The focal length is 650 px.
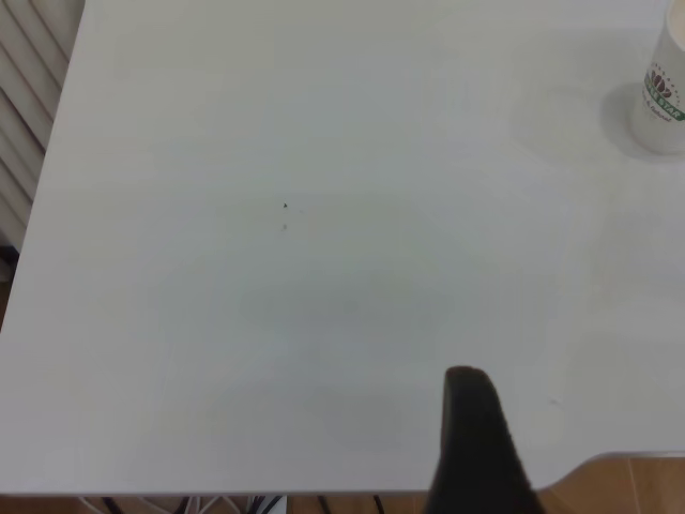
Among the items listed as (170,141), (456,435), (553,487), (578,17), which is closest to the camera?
(456,435)

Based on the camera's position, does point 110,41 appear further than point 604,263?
Yes

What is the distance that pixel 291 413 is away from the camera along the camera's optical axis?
1.584ft

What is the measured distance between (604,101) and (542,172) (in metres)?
0.10

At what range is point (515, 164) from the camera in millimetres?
578

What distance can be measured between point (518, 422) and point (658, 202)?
0.23 m

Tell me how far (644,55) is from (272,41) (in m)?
0.36

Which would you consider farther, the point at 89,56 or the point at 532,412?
the point at 89,56

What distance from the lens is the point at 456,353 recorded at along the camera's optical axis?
500mm

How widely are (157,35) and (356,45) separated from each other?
19.9 centimetres

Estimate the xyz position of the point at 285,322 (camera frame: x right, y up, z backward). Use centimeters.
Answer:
(-5.1, -4.6, -51.6)

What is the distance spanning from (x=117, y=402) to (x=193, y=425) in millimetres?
61

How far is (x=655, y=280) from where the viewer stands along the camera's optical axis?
20.61 inches

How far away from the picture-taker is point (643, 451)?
0.46 metres

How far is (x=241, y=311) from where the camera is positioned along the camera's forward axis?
20.52 inches

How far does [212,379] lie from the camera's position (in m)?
0.50

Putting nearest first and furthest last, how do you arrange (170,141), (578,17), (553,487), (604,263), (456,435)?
(456,435) < (553,487) < (604,263) < (170,141) < (578,17)

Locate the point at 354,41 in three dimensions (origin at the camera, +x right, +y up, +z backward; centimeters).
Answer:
(0.5, 22.1, -65.0)

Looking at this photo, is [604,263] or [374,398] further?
[604,263]

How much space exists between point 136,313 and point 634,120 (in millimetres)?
457

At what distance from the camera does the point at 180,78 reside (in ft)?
2.08

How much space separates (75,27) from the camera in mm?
757

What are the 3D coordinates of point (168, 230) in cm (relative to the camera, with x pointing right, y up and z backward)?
(-15.3, 2.9, -55.7)
